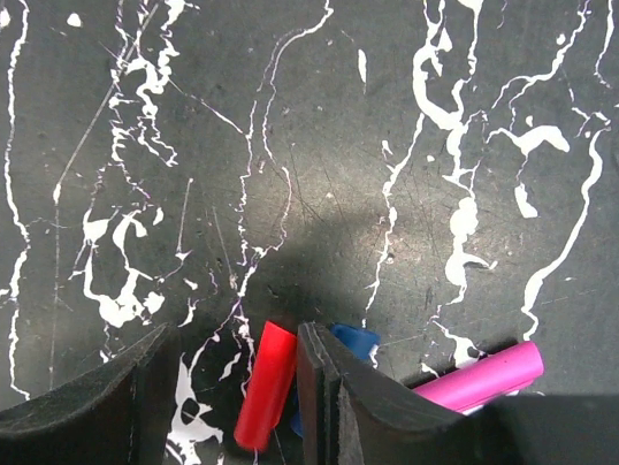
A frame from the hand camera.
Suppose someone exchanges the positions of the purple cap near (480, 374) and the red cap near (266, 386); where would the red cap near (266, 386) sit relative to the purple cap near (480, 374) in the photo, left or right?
Right
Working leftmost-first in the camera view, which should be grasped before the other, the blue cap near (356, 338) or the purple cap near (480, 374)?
The blue cap
